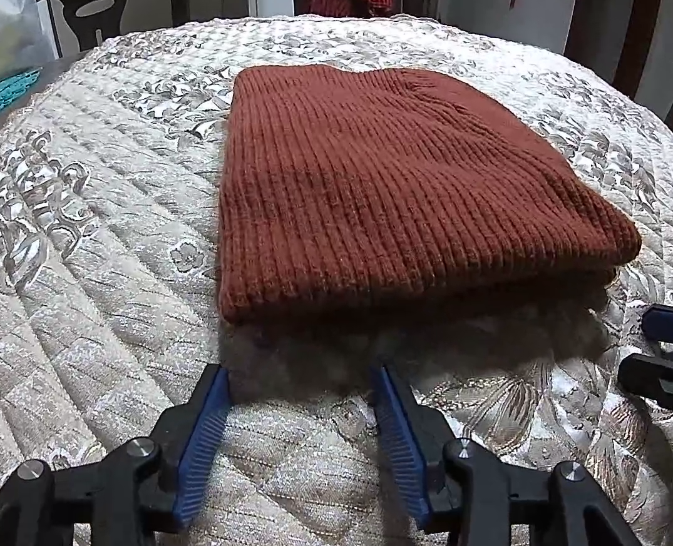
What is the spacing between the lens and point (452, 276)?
12.4 centimetres

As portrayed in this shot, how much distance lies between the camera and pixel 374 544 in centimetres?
9.2

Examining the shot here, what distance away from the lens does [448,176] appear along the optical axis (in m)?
0.147

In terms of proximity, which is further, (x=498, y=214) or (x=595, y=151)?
(x=595, y=151)

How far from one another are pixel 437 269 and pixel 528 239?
0.038 m

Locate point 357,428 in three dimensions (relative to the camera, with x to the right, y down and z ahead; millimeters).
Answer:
(7, 50, 118)

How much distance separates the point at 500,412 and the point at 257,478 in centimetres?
8.6

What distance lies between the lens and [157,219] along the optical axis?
0.586ft

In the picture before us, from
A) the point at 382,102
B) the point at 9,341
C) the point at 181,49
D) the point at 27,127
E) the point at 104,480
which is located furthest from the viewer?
the point at 181,49

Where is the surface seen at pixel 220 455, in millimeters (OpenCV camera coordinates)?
(-35, 58, 107)

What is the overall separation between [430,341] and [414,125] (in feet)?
0.357

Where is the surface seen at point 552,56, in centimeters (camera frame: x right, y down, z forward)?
(40.8, -39.2, 54.6)

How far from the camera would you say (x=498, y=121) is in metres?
0.194

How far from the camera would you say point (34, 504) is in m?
0.047

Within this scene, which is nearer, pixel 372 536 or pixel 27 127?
pixel 372 536

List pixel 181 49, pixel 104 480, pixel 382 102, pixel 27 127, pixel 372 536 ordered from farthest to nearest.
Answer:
pixel 181 49 → pixel 27 127 → pixel 382 102 → pixel 372 536 → pixel 104 480

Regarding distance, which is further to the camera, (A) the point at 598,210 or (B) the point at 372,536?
(A) the point at 598,210

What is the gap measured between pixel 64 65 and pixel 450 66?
0.547m

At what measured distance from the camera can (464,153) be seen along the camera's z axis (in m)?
0.172

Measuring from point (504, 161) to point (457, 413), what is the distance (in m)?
0.115

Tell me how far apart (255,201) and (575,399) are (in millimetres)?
148

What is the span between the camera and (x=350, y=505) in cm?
10.1

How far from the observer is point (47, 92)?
31.7 centimetres
